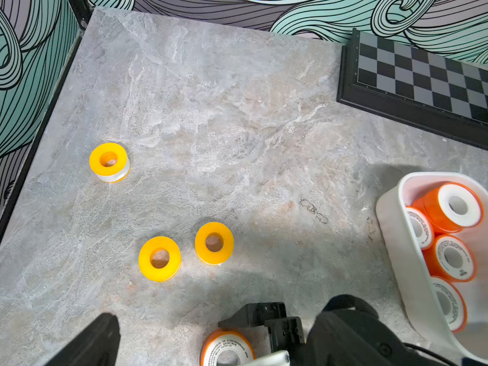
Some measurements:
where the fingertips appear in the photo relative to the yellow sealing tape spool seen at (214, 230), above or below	Below.
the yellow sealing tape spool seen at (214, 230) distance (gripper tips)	9.4 in.
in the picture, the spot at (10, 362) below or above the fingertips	Below.
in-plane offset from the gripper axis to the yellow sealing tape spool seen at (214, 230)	0.1 in left, 4.1 in down.
